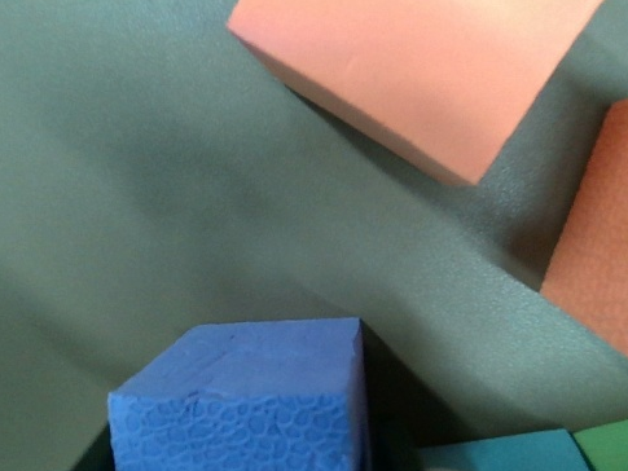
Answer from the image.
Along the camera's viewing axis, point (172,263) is 17.5 centimeters out.
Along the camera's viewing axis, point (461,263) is 16.1 centimeters out.
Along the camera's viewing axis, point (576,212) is 14.9 centimeters out.
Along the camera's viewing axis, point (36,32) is 17.4 centimeters out.
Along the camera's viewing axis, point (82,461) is 12.1 centimeters out.
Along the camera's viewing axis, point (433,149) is 10.1 centimeters out.
